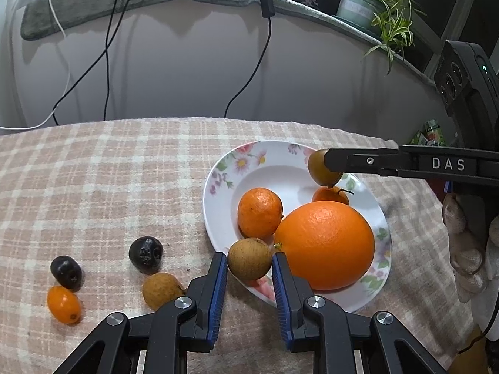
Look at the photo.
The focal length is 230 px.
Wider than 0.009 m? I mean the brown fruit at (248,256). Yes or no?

yes

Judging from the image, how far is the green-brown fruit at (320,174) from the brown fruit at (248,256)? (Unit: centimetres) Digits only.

10.2

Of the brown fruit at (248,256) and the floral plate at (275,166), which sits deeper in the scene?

floral plate

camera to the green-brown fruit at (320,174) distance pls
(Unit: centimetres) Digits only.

18.1

